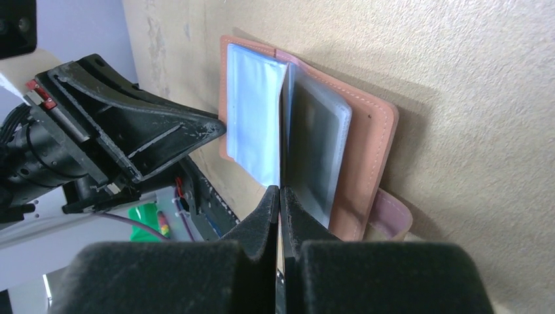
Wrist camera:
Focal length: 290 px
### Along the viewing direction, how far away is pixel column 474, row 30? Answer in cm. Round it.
Estimated at 9cm.

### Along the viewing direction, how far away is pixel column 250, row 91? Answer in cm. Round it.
Estimated at 19cm.

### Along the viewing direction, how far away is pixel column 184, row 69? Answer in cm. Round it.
Estimated at 33cm.

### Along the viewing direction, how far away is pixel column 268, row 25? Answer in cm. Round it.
Estimated at 18cm.

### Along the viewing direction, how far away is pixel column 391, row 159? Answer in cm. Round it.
Estimated at 13cm.

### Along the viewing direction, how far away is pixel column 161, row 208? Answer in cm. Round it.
Estimated at 74cm.

